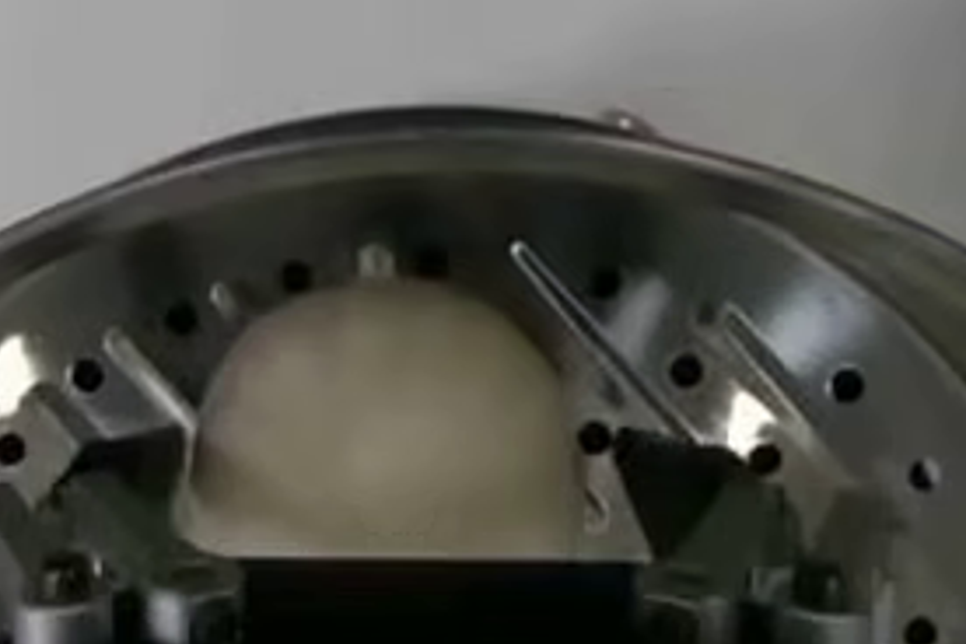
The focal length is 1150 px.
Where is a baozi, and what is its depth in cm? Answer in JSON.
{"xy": [372, 425], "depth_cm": 21.6}
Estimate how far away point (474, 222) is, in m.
0.23
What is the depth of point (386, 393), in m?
0.20
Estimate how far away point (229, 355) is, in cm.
24.3
